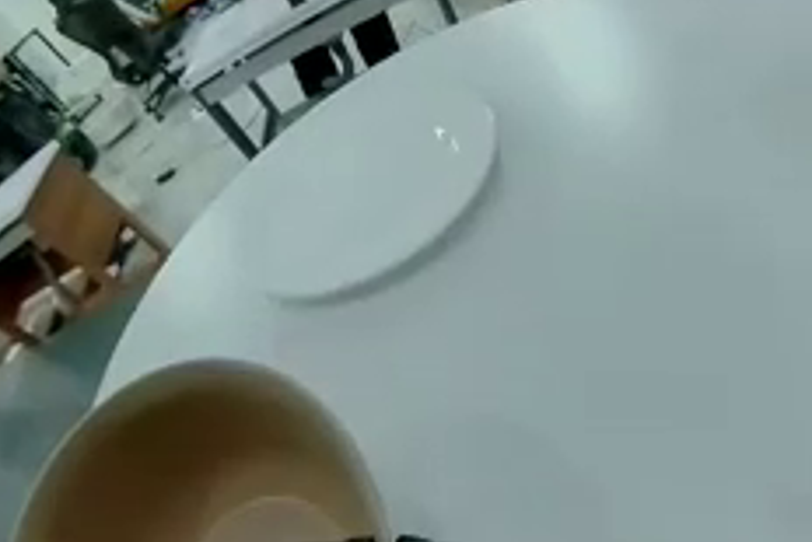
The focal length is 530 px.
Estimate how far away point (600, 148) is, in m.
0.221
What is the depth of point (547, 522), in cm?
14.2
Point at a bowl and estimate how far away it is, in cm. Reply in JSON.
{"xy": [190, 473], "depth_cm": 14.2}
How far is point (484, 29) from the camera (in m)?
0.337
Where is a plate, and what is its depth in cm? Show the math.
Pixel: (369, 201)
Edges: (255, 257), (496, 127)
Size in pixels = √((496 − 255)² + (257 − 127)²) = 274 px
Real size ≈ 14.4 cm
Depth = focal length × real size ÷ size in pixels = 530 × 14.4 ÷ 274 = 27.9 cm
